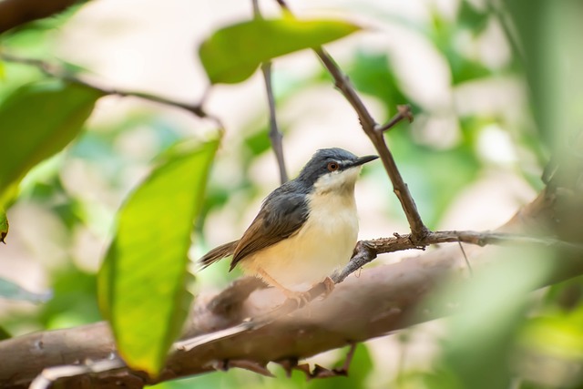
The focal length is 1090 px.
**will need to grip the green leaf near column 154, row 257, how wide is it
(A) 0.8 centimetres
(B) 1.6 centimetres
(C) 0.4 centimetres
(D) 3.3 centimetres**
D

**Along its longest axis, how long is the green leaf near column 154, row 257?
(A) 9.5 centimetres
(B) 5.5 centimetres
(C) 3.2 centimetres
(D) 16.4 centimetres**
A

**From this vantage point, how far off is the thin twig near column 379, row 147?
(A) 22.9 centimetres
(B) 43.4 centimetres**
B

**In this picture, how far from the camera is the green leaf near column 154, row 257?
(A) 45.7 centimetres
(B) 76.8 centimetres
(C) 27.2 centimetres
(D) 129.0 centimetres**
A

